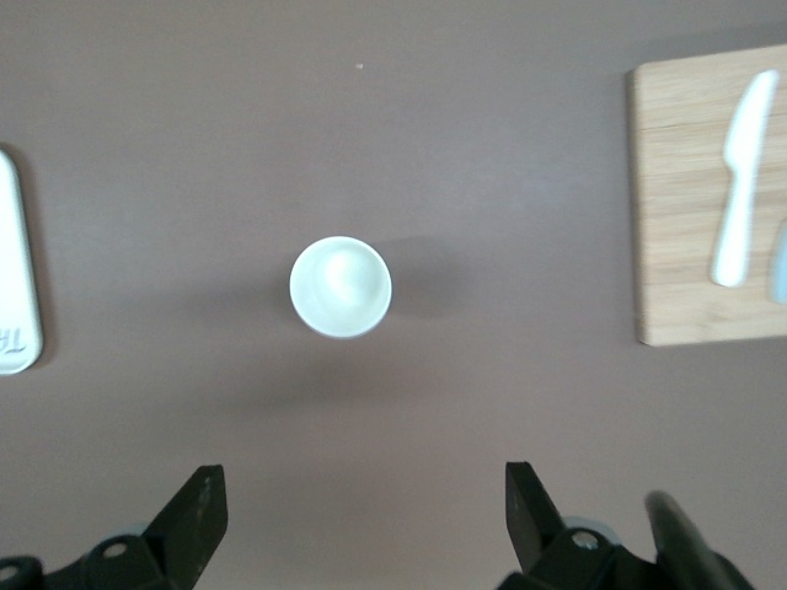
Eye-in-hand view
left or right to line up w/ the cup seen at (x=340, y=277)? Left.
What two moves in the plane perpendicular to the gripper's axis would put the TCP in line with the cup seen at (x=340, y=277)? Left: 3.7cm / up: 4.7cm.
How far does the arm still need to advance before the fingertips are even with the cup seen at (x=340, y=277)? 26.8cm.
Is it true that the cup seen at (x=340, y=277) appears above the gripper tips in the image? Yes.
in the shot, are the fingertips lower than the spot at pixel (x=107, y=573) No.
